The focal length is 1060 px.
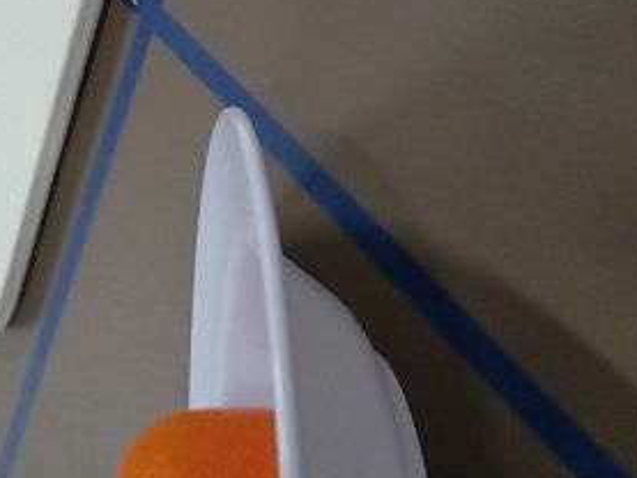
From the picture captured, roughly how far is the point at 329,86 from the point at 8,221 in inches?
7.99

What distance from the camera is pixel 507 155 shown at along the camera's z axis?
0.829 feet

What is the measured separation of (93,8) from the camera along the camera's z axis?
0.37m

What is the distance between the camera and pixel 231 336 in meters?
0.27

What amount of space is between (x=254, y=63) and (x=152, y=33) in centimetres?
5.6

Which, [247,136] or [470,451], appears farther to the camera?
[470,451]

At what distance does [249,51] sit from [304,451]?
17.7 cm

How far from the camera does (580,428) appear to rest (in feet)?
0.81

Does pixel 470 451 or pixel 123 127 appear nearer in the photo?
pixel 470 451

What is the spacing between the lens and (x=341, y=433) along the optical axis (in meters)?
0.19

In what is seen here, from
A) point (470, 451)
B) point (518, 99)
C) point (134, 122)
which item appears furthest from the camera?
point (134, 122)

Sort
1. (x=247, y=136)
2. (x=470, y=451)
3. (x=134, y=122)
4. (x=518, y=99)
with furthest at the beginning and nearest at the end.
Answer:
(x=134, y=122)
(x=470, y=451)
(x=518, y=99)
(x=247, y=136)

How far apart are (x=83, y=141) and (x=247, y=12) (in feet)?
0.35

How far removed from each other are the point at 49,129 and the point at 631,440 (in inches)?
9.45

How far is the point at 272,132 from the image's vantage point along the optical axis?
31.4 centimetres

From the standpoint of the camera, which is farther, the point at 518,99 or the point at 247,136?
the point at 518,99

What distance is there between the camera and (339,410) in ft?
0.62

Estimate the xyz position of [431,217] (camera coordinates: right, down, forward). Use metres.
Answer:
(0.028, -0.006, 0.272)

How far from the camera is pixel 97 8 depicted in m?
0.37

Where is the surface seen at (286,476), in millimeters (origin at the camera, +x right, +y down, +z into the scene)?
(-5, 34, 160)

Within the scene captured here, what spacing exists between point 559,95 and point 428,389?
0.08 meters

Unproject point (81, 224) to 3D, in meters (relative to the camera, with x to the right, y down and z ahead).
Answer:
(-0.090, -0.005, 0.401)

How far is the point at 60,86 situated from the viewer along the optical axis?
38.0 cm
